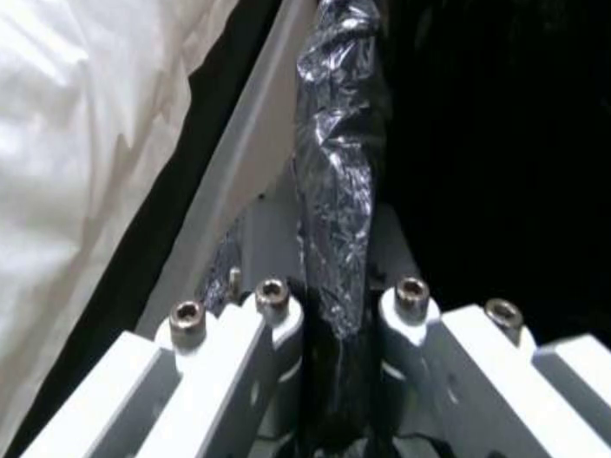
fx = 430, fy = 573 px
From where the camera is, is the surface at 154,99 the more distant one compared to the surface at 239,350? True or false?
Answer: True
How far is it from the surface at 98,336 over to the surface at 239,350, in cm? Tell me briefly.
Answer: Just about 39.7 centimeters.
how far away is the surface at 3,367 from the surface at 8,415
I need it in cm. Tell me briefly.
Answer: Just about 3.0 centimeters.
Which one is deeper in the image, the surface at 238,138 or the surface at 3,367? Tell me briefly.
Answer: the surface at 238,138
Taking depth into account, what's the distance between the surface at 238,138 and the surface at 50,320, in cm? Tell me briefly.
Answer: approx 43.7 centimeters
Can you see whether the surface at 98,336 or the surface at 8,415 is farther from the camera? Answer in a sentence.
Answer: I'd go with the surface at 98,336.
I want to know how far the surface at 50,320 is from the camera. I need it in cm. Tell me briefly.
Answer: Close to 32.3 centimeters.
